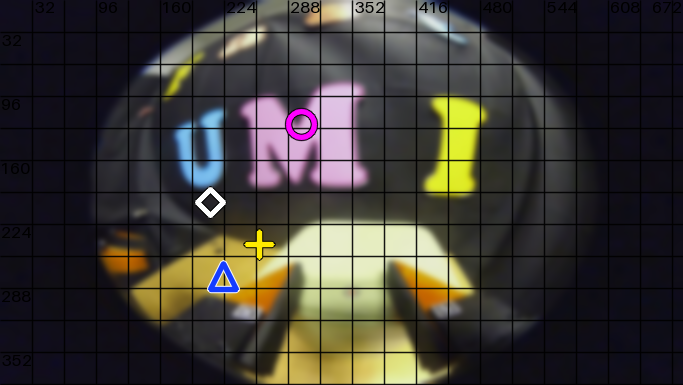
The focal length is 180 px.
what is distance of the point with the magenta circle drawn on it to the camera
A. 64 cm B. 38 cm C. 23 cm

B

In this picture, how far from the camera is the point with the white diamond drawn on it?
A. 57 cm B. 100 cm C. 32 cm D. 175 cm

A

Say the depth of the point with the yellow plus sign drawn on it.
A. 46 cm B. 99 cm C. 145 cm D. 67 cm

D

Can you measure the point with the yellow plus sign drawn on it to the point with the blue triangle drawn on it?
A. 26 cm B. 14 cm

A

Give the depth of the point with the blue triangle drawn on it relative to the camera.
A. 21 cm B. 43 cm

B

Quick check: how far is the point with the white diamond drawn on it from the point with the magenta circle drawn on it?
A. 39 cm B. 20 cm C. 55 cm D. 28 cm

C

